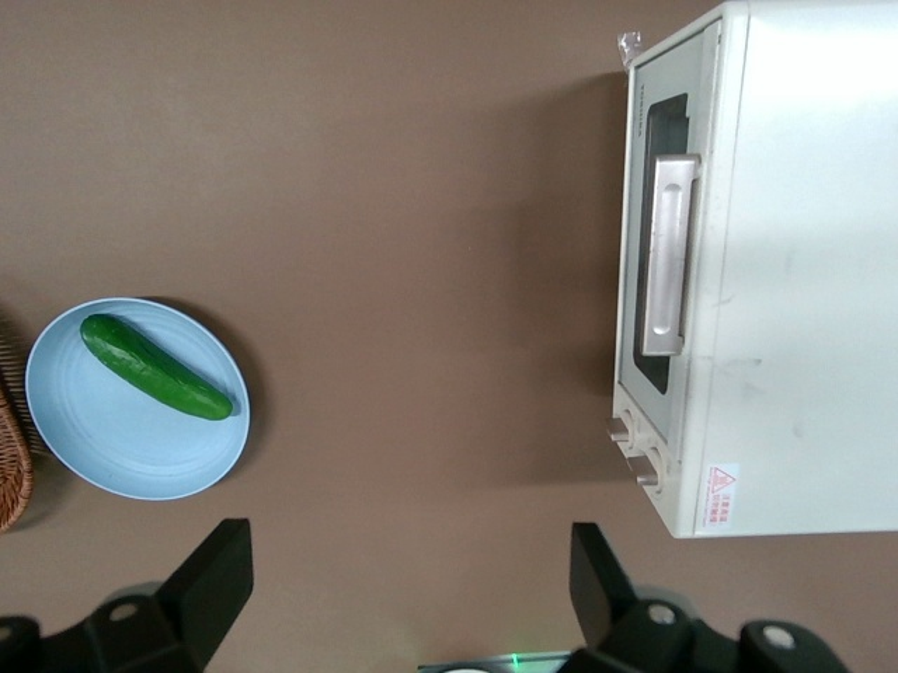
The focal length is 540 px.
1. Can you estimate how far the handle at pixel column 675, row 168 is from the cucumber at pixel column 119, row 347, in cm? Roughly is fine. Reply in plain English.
The cucumber at pixel column 119, row 347 and the handle at pixel column 675, row 168 are 51 cm apart.
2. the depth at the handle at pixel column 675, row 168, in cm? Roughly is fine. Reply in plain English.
The camera is separated from the handle at pixel column 675, row 168 by 34 cm.
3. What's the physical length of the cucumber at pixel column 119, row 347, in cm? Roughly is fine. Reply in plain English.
In real life, the cucumber at pixel column 119, row 347 is about 16 cm long.
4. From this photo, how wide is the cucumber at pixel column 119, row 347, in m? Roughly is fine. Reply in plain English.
In reality, the cucumber at pixel column 119, row 347 is 0.04 m wide.
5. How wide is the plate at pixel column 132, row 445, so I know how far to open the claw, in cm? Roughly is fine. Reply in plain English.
The physical width of the plate at pixel column 132, row 445 comes out to 23 cm.
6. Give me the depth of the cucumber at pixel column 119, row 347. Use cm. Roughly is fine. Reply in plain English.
The range from the camera to the cucumber at pixel column 119, row 347 is 52 cm.
